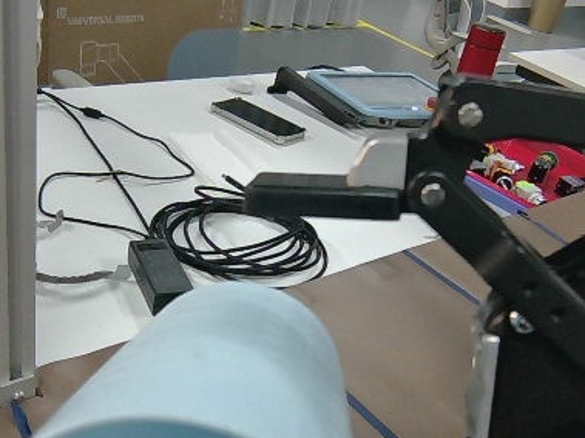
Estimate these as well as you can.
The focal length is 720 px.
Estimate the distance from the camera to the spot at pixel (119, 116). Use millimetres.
around 1181 mm
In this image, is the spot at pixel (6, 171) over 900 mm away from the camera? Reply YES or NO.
NO
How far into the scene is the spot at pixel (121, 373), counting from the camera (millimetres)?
around 139 mm
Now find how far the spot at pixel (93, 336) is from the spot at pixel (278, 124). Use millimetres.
around 640 mm
